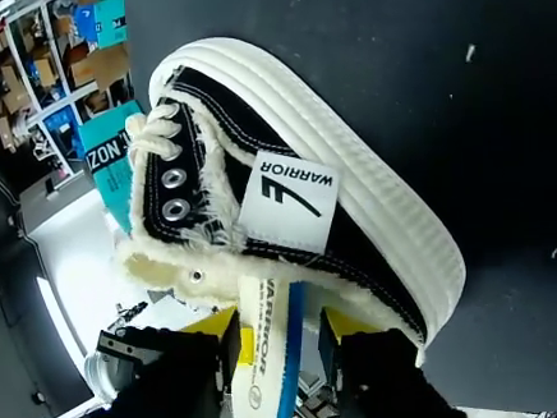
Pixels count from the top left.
Q: Give me the width of the white tag near column 290, row 198, please.
A: 3.7 centimeters
Q: How much is the distance from the white tag near column 290, row 198 to the teal box near column 106, row 141?
A: 48.1 centimeters
